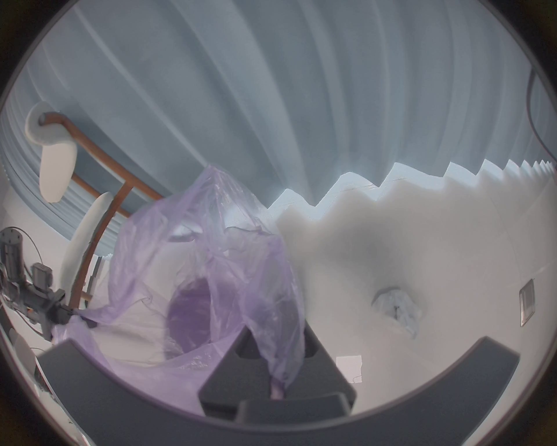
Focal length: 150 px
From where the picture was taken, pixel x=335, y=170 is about 0.44 m away.
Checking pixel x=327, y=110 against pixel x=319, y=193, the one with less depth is pixel x=327, y=110.
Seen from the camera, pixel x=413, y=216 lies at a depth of 0.35 m.
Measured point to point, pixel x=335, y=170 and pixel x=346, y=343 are 0.47 m apart.
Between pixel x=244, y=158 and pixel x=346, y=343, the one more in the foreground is pixel x=346, y=343.
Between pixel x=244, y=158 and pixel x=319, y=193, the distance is 0.25 m.
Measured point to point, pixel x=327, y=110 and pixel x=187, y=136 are 0.33 m apart.
